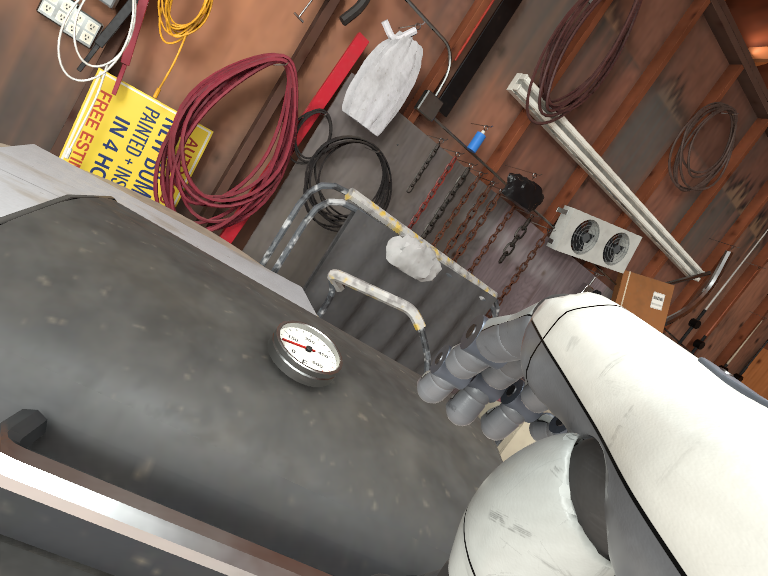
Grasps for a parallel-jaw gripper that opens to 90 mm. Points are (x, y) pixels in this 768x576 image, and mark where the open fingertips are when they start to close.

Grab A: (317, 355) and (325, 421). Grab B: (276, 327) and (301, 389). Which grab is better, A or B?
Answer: B

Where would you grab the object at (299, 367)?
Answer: [[261, 332], [339, 386]]

